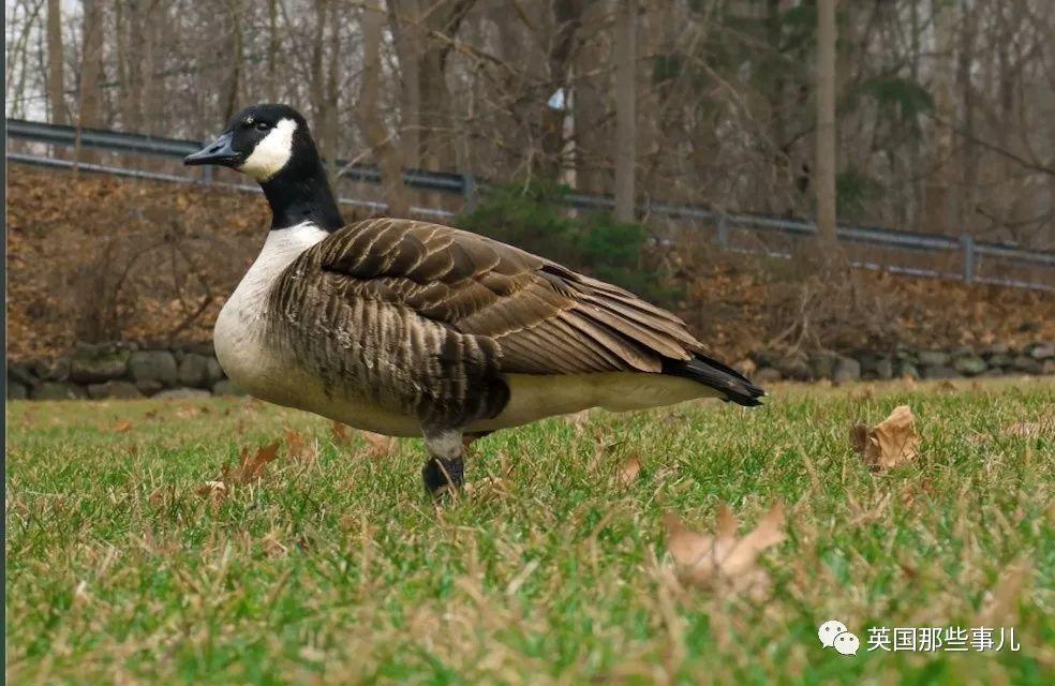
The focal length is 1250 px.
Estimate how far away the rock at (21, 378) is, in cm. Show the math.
Opposite edges: (7, 380), (39, 380)
Actual span ≈ 36.9 cm
Span in the image = 39 - 7 = 32 px
Distance = focal length * actual span / span in the image = 1250 * 36.9 / 32 = 1441.4 cm
